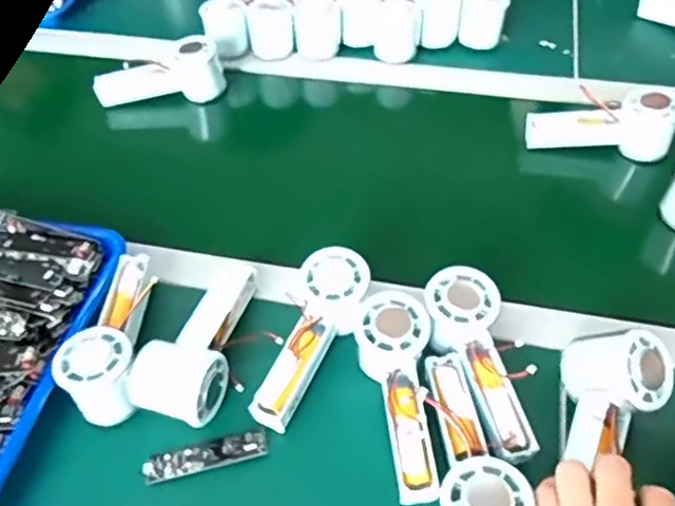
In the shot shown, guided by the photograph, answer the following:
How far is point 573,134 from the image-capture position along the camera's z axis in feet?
2.271

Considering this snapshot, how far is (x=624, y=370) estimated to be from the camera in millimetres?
458

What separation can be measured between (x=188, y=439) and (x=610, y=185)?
1.743ft

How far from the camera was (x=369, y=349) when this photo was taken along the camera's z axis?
0.490 metres

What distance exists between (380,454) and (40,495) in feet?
0.836

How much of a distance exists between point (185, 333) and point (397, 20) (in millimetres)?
504

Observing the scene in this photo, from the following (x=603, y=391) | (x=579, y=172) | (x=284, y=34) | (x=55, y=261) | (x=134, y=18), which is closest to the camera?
(x=603, y=391)

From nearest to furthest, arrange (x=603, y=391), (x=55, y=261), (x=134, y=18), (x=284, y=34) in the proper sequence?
(x=603, y=391) < (x=55, y=261) < (x=284, y=34) < (x=134, y=18)

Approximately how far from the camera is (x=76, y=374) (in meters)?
0.477

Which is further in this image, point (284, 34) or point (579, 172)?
point (284, 34)

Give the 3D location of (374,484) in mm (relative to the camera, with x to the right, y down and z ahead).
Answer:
(29, 179, 495)

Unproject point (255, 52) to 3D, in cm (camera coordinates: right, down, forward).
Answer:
(-10.5, -25.7, 82.1)

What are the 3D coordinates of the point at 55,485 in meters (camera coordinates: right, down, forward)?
(-0.209, 0.173, 0.476)

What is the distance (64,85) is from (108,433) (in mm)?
1003

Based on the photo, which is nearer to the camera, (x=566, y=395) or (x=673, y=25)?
(x=566, y=395)

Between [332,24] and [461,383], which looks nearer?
[461,383]

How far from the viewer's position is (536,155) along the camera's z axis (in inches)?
28.22

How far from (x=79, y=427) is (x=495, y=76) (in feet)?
1.969

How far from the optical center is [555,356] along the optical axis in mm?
538

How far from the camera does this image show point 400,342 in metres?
0.488

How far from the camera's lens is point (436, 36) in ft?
2.693

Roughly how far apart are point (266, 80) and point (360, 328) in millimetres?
459

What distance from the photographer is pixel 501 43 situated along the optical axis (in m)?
0.836
